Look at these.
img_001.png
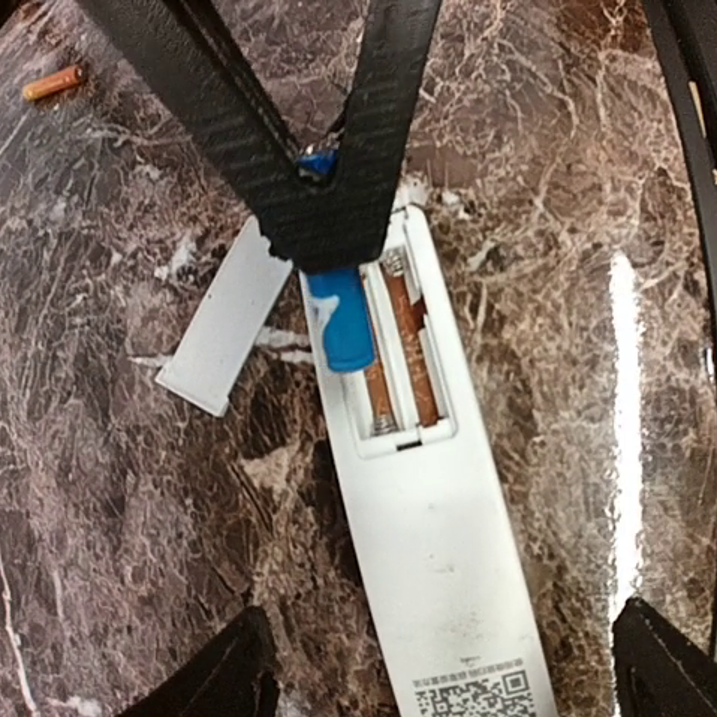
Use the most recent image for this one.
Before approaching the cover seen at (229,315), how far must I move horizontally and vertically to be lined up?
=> Left 6.5 cm / up 4.0 cm
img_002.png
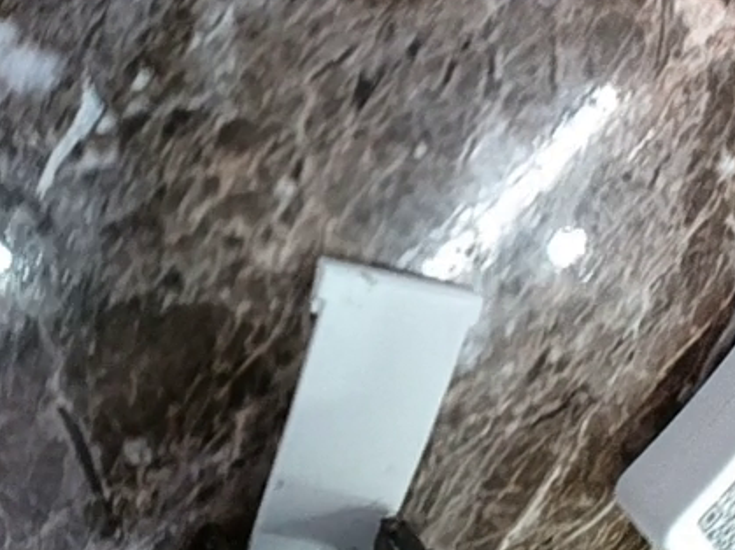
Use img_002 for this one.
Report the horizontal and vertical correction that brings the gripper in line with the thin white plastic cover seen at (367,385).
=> Right 0.9 cm / up 2.8 cm
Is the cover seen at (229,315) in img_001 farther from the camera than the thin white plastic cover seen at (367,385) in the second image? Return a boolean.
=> True
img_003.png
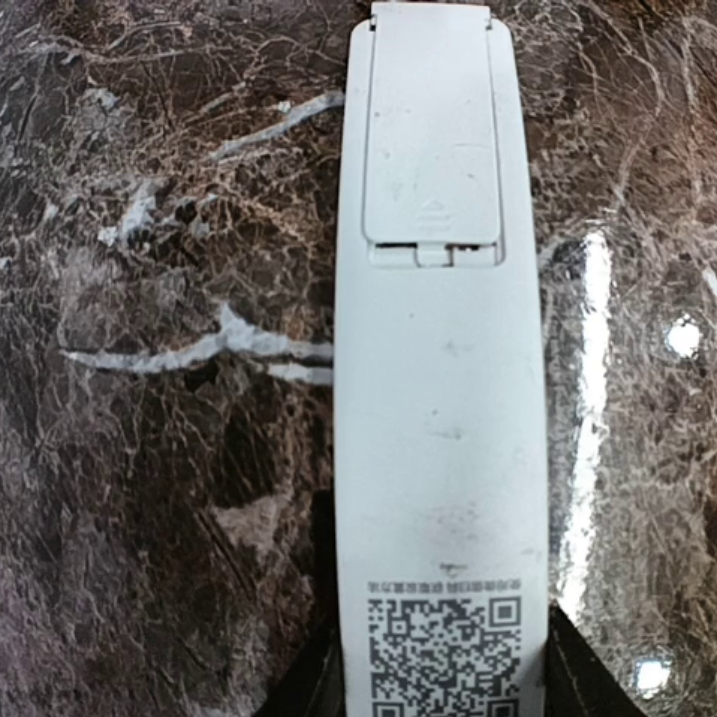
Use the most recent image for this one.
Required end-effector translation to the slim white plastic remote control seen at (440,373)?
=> Left 0.1 cm / up 5.1 cm / forward 1.3 cm
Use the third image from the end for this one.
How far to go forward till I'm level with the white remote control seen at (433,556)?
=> About 1.8 cm
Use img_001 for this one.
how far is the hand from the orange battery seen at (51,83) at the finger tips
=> About 29.9 cm
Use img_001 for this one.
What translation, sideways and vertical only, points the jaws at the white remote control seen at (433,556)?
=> Left 0.3 cm / up 0.5 cm
